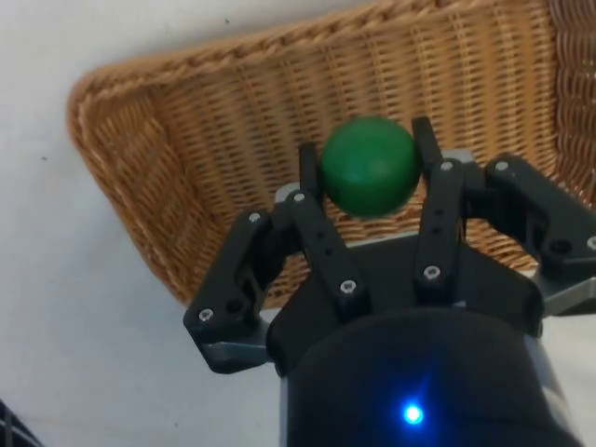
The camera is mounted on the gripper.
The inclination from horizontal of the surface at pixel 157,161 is 69 deg.
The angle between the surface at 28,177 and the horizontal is 0 deg.
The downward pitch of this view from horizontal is 52 deg.
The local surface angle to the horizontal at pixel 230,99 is 3 deg.
